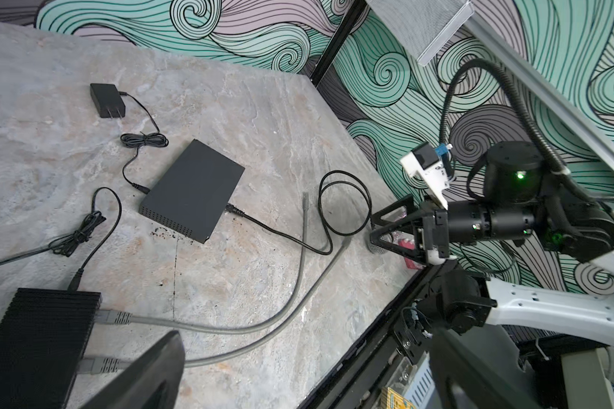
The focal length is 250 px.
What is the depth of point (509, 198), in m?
0.32
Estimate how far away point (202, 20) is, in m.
0.62
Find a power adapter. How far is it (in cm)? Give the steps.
Location: (104, 92)
Opposite edges: (100, 83), (115, 117)
Size in the image = √((115 − 100)² + (117 − 83)²) = 37 px
Physical size ≈ 5.9 cm
Depth = focal length × physical size ÷ size in the image = 250 × 5.9 ÷ 37 = 39.9 cm
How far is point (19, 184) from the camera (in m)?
0.31
